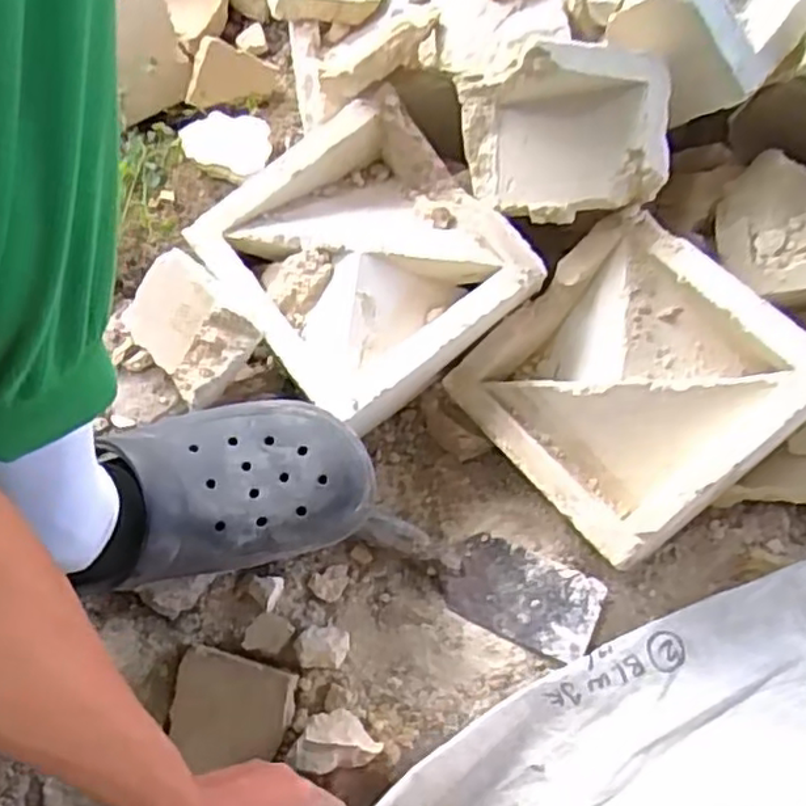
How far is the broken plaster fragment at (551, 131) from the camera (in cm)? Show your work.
Opposite edges: (460, 129), (667, 129)
Physical size ≈ 14.7 cm
Size in pixels = 667 - 460 = 207 px
Focal length ≈ 770 px
Depth = focal length × physical size / size in pixels = 770 × 14.7 / 207 = 54.7 cm
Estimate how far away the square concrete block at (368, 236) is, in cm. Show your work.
Opposite edges: (274, 159), (449, 364)
Physical size ≈ 21.1 cm
Size in pixels = √((449 - 274)² + (364 - 159)²) = 270 px
Depth = focal length × physical size / size in pixels = 770 × 21.1 / 270 = 60.2 cm
